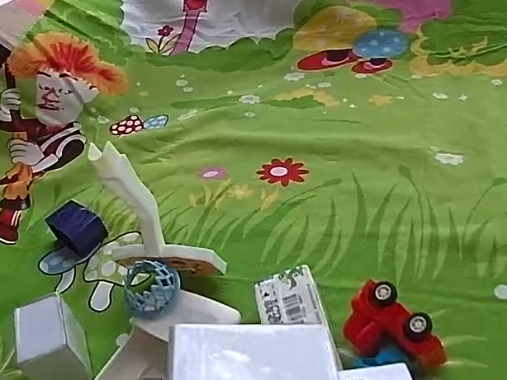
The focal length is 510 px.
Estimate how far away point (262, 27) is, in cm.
52.7
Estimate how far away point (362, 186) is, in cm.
35.4
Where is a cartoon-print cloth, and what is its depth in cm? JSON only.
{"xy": [495, 208], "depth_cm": 30.5}
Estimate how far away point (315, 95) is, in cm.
45.6
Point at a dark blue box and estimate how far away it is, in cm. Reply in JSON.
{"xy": [73, 229], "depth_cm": 36.2}
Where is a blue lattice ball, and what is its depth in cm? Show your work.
Location: (152, 286)
Edges: (125, 299), (177, 272)
Apparent span = √((177 - 125)² + (299 - 272)²) = 59 px
Actual span ≈ 3.4 cm
Distance from the camera = focal length · actual span / apparent span = 510 · 3.4 / 59 = 29.4 cm
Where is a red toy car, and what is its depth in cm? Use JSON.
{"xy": [391, 320], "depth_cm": 23.7}
